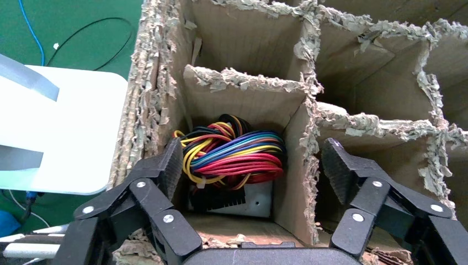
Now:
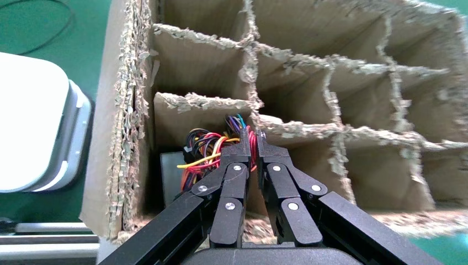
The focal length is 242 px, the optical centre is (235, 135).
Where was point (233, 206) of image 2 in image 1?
on the gripper
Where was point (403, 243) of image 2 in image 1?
out of view
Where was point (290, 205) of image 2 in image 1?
on the gripper
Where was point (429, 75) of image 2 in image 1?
out of view
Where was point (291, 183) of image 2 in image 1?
on the gripper
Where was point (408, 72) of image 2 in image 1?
out of view
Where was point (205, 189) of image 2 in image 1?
on the gripper
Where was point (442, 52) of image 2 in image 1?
out of view
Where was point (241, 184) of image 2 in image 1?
on the gripper
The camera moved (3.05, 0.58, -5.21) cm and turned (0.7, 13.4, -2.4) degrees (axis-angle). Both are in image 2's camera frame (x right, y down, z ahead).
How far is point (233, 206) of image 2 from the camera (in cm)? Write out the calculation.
Match in image 1: it moves with the camera, so can't triangulate
Depth ≈ 8.8 cm
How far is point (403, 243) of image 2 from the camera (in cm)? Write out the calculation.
Match in image 1: out of view, so can't triangulate
Depth ≈ 7.1 cm
